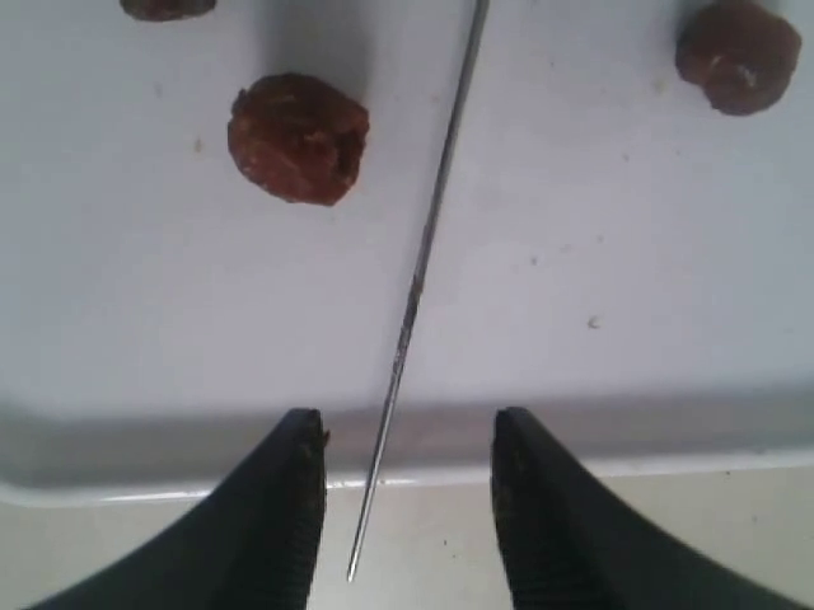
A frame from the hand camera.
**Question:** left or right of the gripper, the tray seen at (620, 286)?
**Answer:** Right

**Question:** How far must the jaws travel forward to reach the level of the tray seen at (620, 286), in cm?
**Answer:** 5 centimeters

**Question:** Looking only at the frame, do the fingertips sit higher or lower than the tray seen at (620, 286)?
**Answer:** Lower

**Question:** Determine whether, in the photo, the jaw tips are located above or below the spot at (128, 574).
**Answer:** Above

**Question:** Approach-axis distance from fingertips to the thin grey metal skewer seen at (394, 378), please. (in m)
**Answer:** 0.04 meters

